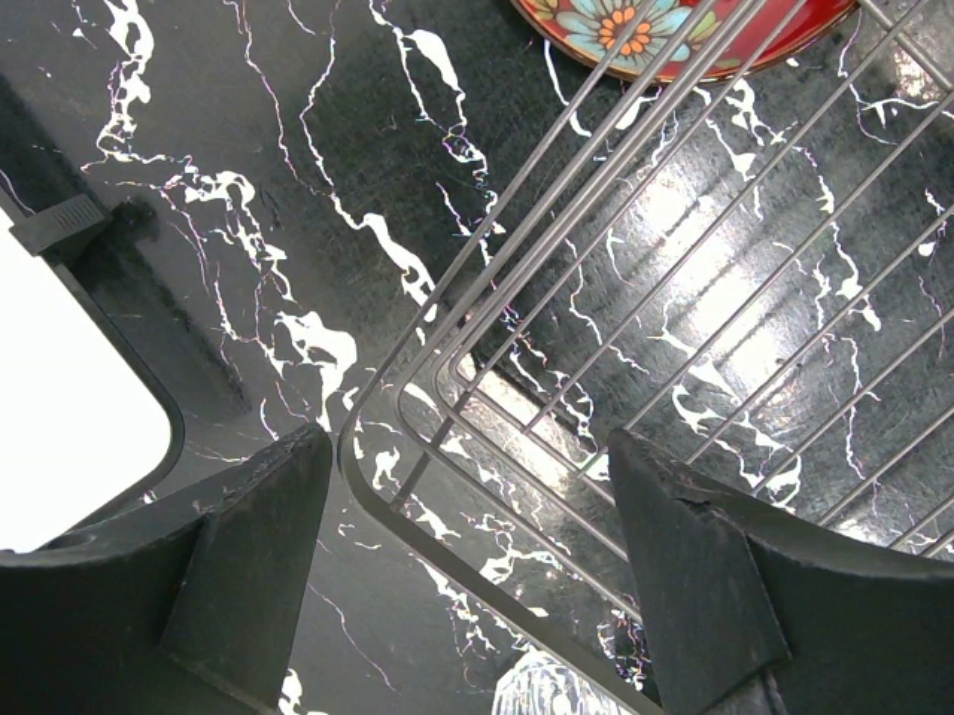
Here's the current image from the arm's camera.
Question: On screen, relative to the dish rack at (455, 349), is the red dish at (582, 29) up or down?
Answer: Up

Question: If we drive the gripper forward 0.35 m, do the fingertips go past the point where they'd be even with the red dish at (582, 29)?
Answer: Yes

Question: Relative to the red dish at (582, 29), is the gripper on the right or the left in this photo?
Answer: Left

